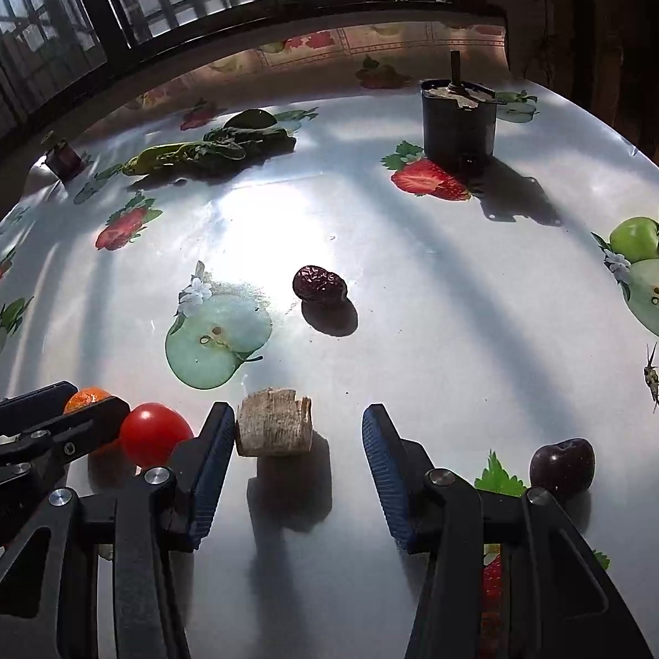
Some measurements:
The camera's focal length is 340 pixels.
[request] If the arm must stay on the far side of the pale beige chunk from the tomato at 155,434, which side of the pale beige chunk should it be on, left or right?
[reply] Right.
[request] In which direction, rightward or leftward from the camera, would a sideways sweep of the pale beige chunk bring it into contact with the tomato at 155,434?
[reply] Leftward.
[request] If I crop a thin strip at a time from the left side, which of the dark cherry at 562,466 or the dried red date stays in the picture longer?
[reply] The dark cherry.
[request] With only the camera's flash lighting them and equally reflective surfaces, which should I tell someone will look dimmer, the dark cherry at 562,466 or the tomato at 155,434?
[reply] The tomato.
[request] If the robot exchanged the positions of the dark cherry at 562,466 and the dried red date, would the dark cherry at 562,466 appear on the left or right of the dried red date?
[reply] Left.
